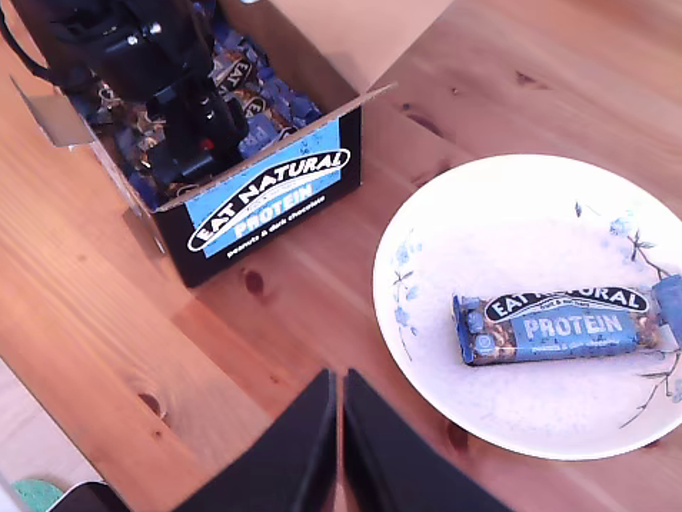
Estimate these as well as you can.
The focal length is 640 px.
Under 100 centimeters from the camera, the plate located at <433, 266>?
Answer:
Yes
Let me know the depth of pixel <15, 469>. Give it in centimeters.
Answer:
About 109.3 centimeters
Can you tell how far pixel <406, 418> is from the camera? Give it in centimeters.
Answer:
About 37.3 centimeters
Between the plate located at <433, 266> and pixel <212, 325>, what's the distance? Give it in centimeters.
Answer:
About 14.5 centimeters
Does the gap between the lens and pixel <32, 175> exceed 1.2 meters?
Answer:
No
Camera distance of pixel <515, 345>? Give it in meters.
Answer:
About 0.364 meters
